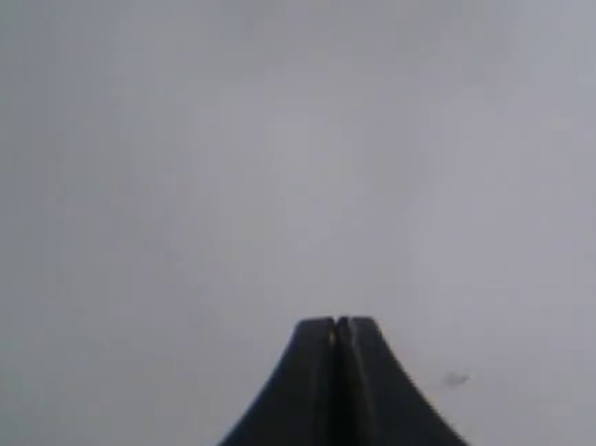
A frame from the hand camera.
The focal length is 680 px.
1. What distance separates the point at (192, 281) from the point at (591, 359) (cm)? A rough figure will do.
roughly 40 centimeters
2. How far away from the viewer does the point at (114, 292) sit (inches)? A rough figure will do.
roughly 26 inches
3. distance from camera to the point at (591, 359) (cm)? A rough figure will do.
roughly 68 centimeters
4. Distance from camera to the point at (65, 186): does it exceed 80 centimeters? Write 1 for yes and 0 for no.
0
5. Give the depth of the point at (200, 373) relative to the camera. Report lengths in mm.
roughly 679 millimeters
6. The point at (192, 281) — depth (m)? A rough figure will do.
roughly 0.65 meters
